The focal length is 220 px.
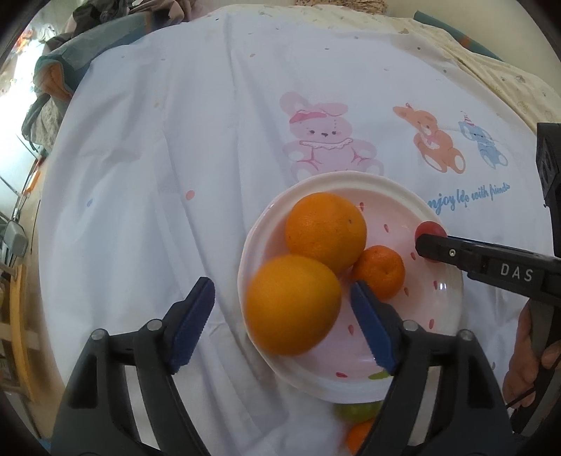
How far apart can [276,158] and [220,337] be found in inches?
6.97

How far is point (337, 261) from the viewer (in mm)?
142

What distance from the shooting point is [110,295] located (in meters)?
0.134

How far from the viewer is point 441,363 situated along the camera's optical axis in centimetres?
5.3

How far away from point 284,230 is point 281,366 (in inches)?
4.10

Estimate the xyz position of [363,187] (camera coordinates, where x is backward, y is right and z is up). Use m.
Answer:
(-0.196, 0.079, 0.036)

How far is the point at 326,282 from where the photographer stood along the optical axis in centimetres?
11.7

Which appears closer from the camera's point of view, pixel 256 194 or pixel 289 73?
pixel 256 194

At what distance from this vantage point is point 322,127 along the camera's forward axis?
0.243 meters

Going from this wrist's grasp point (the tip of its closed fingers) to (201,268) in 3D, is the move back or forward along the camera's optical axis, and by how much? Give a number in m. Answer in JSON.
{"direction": "forward", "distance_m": 0.030}

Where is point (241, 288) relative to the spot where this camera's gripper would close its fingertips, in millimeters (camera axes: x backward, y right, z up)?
(-16, -28, -10)

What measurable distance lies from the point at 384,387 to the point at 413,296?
0.088m

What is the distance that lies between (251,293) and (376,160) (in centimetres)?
19.9

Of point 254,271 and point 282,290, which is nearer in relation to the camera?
point 282,290

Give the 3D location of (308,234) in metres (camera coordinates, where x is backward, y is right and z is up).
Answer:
(-0.142, 0.017, -0.006)

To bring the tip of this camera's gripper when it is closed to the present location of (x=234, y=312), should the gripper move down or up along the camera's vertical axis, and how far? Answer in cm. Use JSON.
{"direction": "down", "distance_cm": 3.0}

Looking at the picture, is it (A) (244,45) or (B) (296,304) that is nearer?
(B) (296,304)

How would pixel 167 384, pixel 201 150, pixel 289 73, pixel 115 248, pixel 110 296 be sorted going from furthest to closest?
1. pixel 289 73
2. pixel 201 150
3. pixel 115 248
4. pixel 110 296
5. pixel 167 384

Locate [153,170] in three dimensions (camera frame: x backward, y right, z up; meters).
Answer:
(-0.194, -0.134, 0.058)

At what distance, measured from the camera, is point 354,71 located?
0.306 metres

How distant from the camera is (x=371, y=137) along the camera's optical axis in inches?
9.35

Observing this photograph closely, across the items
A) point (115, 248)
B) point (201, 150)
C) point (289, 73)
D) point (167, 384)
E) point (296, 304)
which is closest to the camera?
point (167, 384)

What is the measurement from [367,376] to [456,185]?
0.811 ft

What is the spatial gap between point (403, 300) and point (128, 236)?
25.5cm

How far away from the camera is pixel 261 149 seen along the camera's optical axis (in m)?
0.219

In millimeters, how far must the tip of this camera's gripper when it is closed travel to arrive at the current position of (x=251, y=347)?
59

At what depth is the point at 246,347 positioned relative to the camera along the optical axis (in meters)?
0.138
